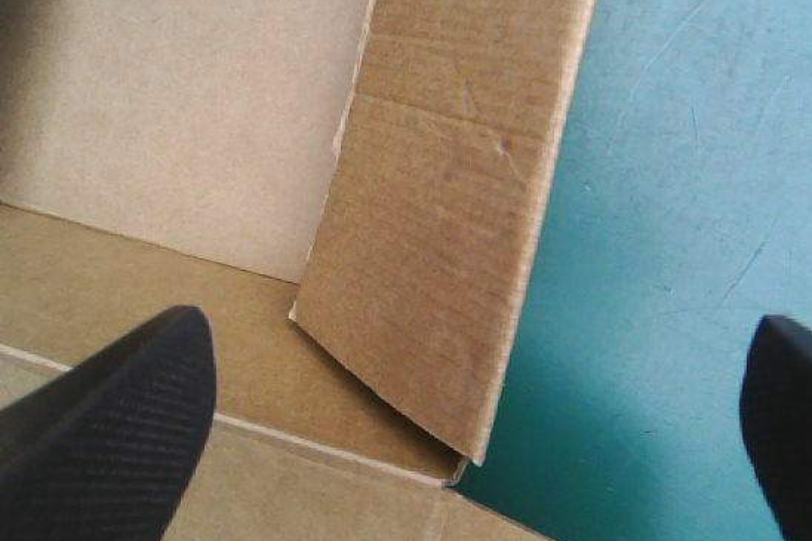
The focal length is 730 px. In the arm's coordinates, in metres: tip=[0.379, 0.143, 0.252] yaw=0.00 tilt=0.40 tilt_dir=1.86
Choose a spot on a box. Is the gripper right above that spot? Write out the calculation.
Box: pixel (193, 15)
Spot straight below the gripper: (505, 307)
Error right in the picture: about -0.137 m
Error up in the picture: about 0.097 m
Picture right, in the arm's axes = (cos(yaw), sin(yaw)) = (cos(0.00), sin(0.00)) = (1.000, 0.000)
Picture up, in the arm's axes = (-sin(yaw), cos(yaw)) = (0.000, 1.000)
Move = error right * picture right + error up * picture up = -0.137 * (1.000, 0.000) + 0.097 * (0.000, 1.000) = (-0.137, 0.097) m
Goal = tip + move = (0.379, 0.143) + (-0.137, 0.097) = (0.242, 0.240) m
Distance to move = sqrt((-0.137)^2 + 0.097^2) = 0.168 m
Lined up (within 0.02 m)? 0.168 >= 0.02, so no
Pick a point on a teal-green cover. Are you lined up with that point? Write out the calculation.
Teal-green cover: pixel (751, 168)
Spot straight below the gripper: (505, 307)
Error right in the picture: about 0.085 m
Error up in the picture: about 0.039 m
Picture right, in the arm's axes = (cos(yaw), sin(yaw)) = (cos(0.00), sin(0.00)) = (1.000, 0.000)
Picture up, in the arm's axes = (-sin(yaw), cos(yaw)) = (0.000, 1.000)
Move = error right * picture right + error up * picture up = 0.085 * (1.000, 0.000) + 0.039 * (0.000, 1.000) = (0.085, 0.039) m
Goal = tip + move = (0.379, 0.143) + (0.085, 0.039) = (0.464, 0.182) m
Distance to move = sqrt(0.085^2 + 0.039^2) = 0.094 m
Lined up (within 0.02 m)? 0.094 >= 0.02, so no
